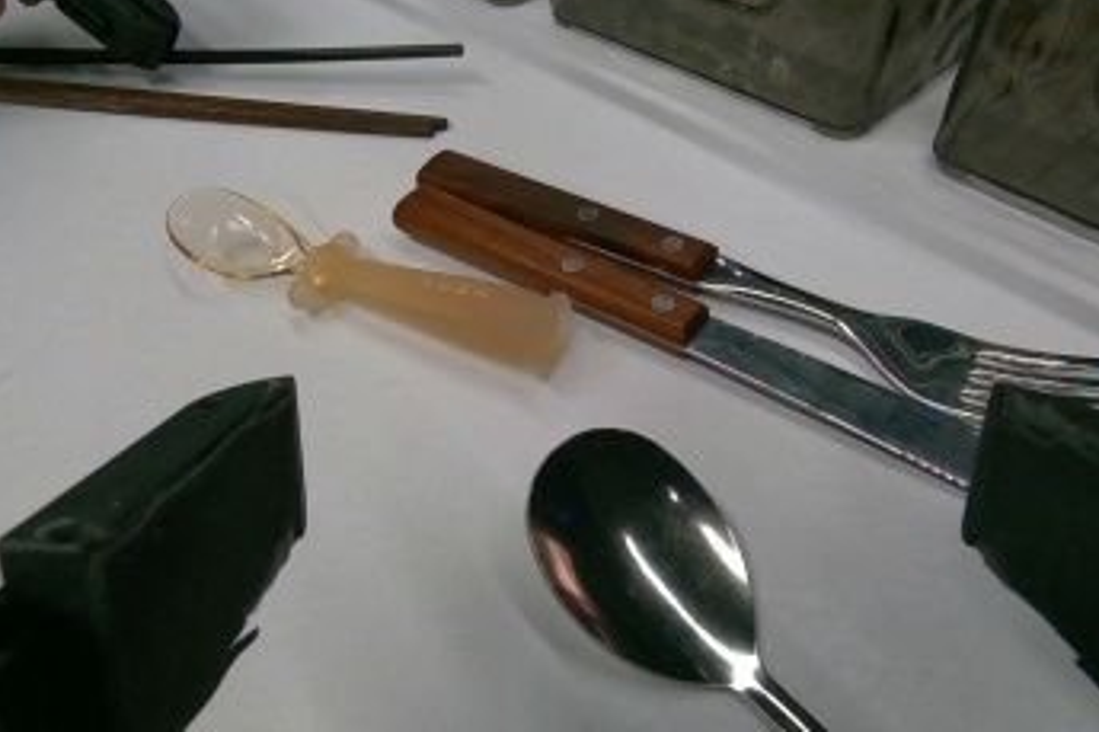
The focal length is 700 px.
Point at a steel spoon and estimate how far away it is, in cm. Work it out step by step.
Position in the image: (643, 557)
Endpoints: (614, 652), (739, 547)
Size in pixels = √((739 - 614)² + (652 - 547)²) = 163 px
Physical size ≈ 3.0 cm
Depth = focal length · physical size / size in pixels = 700 · 3.0 / 163 = 12.9 cm
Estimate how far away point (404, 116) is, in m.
0.249
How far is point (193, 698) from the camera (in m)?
0.064
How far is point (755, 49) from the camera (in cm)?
22.2
